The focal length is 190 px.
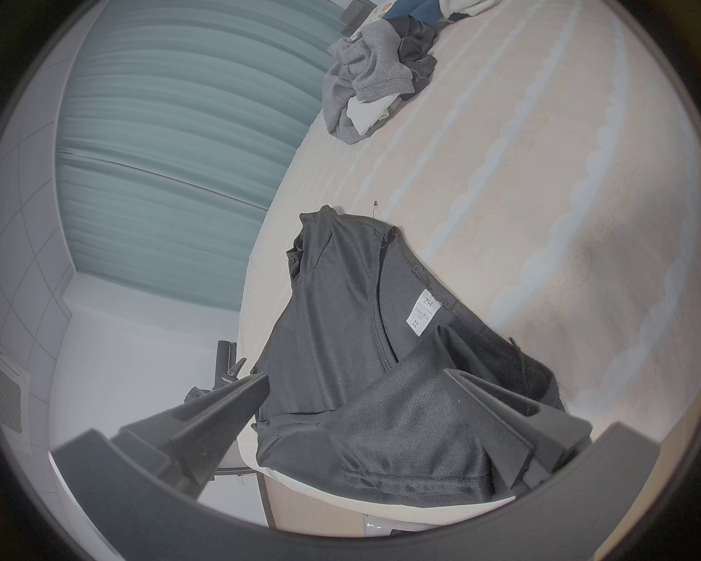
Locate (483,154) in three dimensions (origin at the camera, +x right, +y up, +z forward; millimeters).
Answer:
(113, 107, 120)

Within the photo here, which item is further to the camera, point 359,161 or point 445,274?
point 359,161

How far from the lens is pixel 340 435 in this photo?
0.153 metres

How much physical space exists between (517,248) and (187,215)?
205.2cm

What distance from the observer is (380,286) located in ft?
0.613

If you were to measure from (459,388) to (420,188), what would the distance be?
0.177 metres

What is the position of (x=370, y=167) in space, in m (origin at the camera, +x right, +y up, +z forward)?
(0.031, 0.172, 0.260)

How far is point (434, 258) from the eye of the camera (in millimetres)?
148

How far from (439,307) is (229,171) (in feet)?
5.627

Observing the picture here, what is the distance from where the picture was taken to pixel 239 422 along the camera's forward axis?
0.197ft

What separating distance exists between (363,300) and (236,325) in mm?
2724

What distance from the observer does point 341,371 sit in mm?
203

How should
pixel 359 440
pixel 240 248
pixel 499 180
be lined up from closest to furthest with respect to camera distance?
pixel 499 180
pixel 359 440
pixel 240 248

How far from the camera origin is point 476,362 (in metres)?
0.098

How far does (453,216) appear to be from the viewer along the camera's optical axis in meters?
0.140

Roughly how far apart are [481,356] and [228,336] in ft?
9.086

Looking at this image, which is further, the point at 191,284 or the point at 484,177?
the point at 191,284

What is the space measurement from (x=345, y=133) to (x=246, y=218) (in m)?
1.578

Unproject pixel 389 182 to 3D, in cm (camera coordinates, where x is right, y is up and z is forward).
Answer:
(4.9, 12.1, 21.4)

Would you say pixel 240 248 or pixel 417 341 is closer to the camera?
pixel 417 341

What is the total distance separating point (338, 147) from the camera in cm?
39.4

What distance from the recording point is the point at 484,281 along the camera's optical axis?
0.365 feet

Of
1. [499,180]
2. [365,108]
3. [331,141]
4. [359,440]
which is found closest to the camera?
[499,180]
